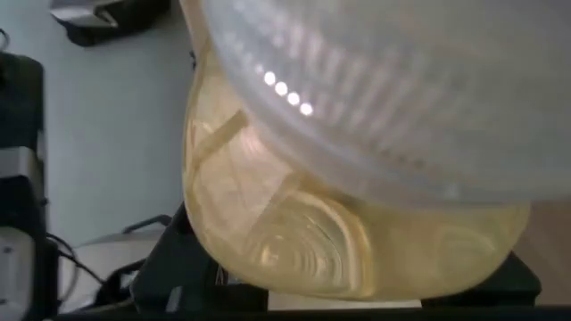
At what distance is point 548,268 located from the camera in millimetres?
347
